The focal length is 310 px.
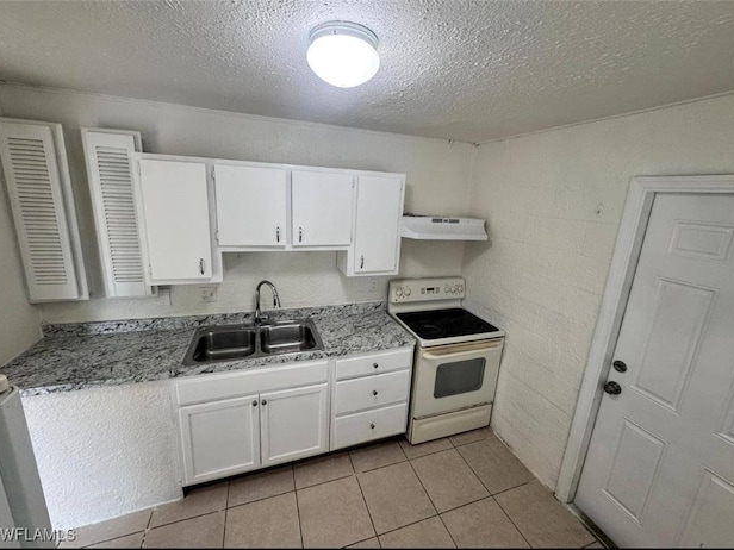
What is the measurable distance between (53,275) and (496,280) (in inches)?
115

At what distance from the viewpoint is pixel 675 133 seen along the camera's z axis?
1.42m

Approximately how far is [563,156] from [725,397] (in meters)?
1.43

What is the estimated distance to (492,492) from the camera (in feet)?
6.23

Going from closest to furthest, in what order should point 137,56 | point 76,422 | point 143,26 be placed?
point 143,26, point 137,56, point 76,422

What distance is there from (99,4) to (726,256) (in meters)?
2.46

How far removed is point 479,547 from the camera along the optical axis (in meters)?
0.38

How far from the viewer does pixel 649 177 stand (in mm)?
1493

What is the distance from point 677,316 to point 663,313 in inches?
2.2

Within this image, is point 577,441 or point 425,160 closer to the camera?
point 577,441

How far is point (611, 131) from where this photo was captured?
1.66m

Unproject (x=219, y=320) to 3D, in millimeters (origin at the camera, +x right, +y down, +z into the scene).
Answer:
(-1074, 335, 2251)

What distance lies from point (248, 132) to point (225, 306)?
1229 mm

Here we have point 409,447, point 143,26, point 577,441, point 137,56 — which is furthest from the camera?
point 409,447

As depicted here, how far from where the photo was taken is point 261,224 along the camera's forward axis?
1.93 m

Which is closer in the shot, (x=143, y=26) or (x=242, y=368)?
(x=143, y=26)

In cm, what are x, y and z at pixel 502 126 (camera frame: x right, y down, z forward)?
(90, -99, 206)

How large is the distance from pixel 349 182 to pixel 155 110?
124 cm

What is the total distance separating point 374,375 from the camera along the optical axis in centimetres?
213

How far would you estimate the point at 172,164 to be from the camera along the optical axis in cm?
171

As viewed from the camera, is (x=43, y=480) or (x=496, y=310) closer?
(x=43, y=480)

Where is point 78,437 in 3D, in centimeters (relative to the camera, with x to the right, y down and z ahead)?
(-144, 81, 154)

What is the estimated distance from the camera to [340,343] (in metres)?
2.09
